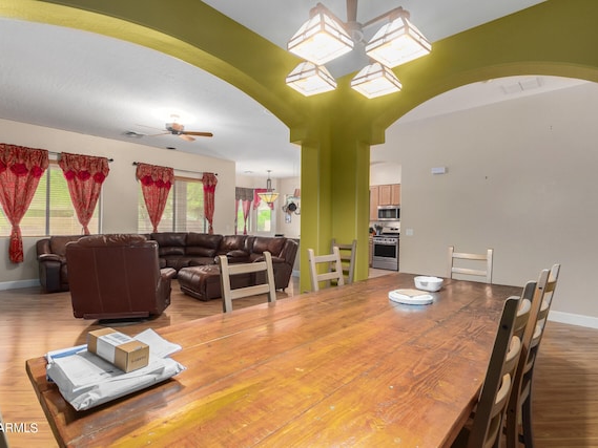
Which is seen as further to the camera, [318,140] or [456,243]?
[456,243]

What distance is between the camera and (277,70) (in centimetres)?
283

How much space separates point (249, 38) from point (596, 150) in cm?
413

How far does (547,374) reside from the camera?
2.54 meters

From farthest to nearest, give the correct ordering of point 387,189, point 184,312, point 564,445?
point 387,189 > point 184,312 > point 564,445

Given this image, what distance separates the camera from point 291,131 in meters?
3.30

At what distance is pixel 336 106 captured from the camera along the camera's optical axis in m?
3.44

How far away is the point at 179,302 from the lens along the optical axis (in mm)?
4627

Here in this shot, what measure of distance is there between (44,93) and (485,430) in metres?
5.56

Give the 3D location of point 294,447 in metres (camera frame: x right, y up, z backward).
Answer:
(-0.01, -0.45, -0.62)

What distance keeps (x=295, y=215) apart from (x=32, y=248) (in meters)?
7.37

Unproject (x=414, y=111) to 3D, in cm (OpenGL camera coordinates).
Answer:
(173, 168, -463)

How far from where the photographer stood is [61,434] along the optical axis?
637 mm

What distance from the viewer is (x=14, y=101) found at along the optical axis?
440 centimetres

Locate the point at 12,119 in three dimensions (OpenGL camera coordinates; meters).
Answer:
(-4.80, 1.76, -5.23)

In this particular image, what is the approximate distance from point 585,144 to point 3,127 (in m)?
8.58

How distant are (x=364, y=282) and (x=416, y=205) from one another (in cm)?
315

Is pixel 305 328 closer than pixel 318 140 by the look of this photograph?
Yes

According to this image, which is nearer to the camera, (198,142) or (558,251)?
(558,251)

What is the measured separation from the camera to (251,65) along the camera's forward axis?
2.58m

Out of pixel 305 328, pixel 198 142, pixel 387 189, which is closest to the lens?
pixel 305 328

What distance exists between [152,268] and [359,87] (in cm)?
295

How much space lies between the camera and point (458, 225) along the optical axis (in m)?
4.59
